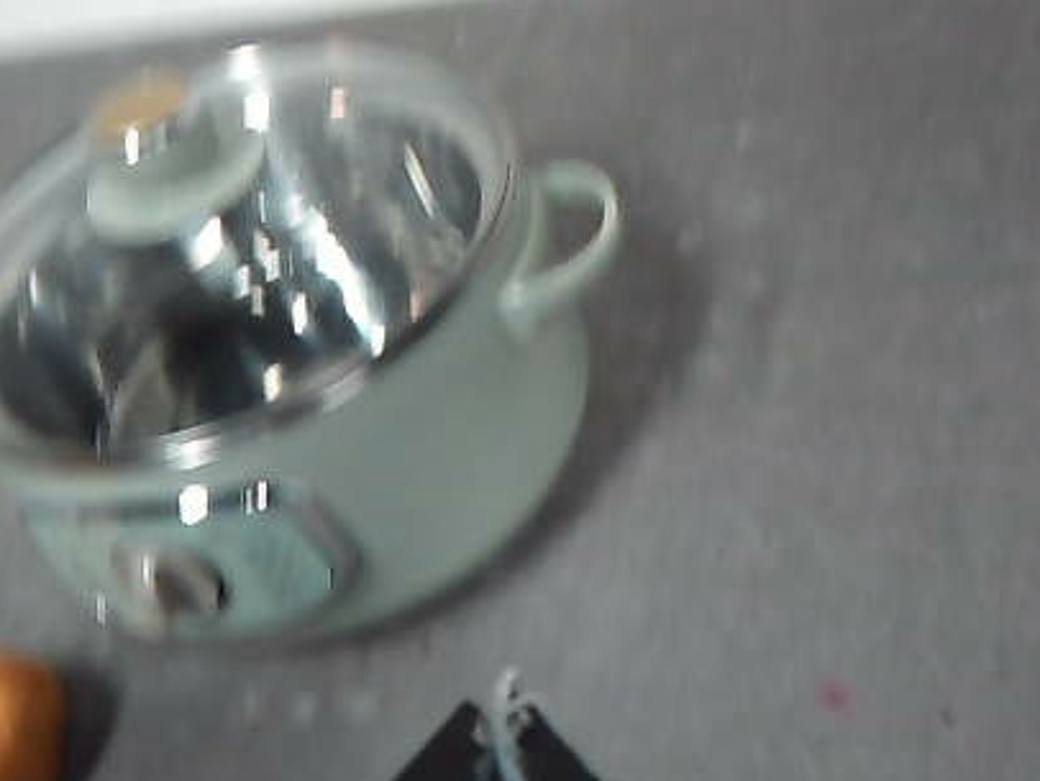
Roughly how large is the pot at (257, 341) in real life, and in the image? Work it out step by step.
Physical span ≈ 23.3 cm
Edge pixels: (52, 559), (506, 126)
Span in pixels = √((506 − 52)² + (559 − 126)²) = 627 px
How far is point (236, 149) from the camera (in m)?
0.421
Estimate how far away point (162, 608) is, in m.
0.415
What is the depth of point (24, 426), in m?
0.445
